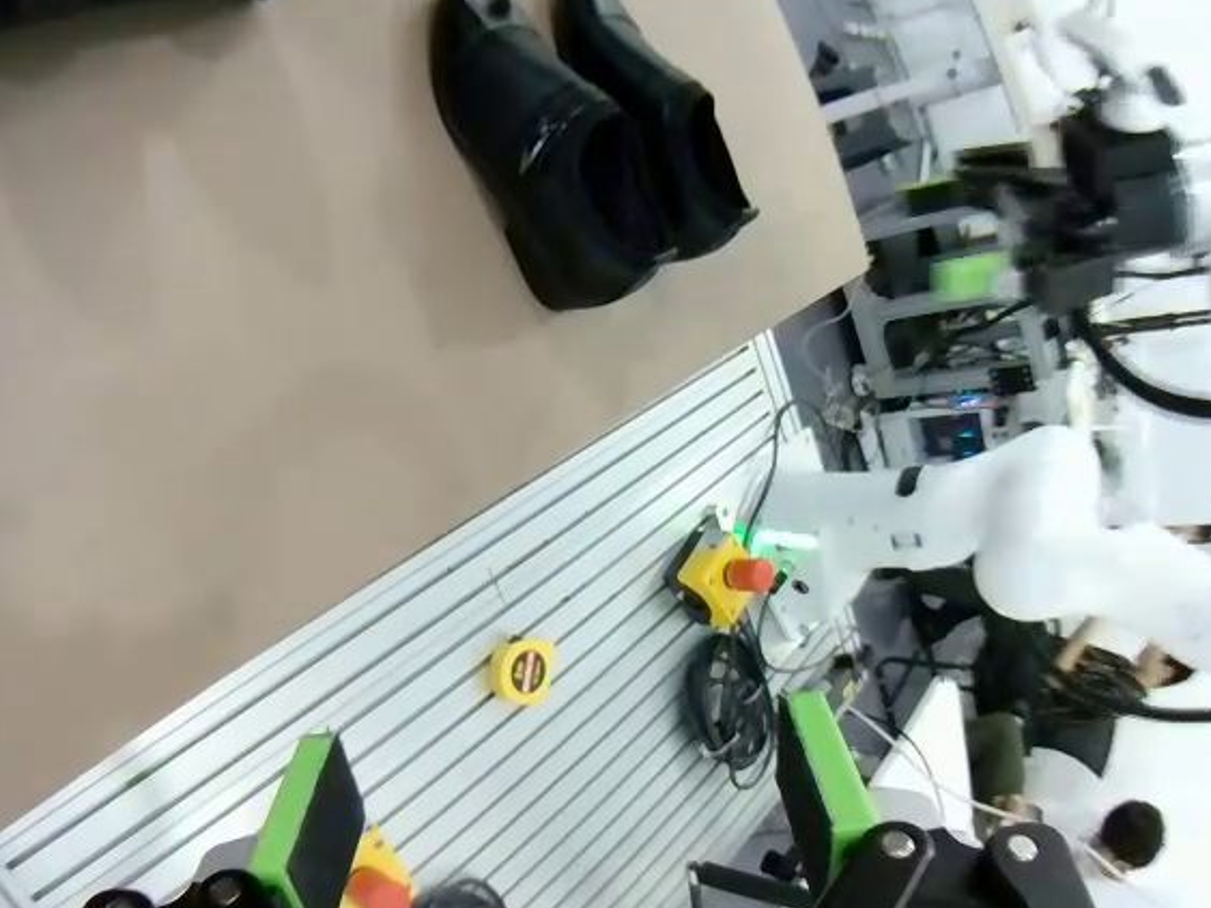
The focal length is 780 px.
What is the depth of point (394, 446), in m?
0.473
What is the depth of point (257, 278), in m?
0.412
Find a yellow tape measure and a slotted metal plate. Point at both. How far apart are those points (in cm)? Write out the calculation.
Yellow tape measure: at (519, 670), depth ≈ 68.8 cm
Slotted metal plate: at (573, 609), depth ≈ 75.4 cm
Gap in the image plane ≈ 6.8 cm
Depth gap = 75.4 - 68.8 = 6.6 cm
Straight-line distance = √(gap in the image plane² + depth gap²) = √(6.8² + 6.6²) = 9.5 cm
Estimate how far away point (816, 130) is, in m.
0.836
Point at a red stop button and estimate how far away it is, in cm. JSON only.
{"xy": [736, 575], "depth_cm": 79.8}
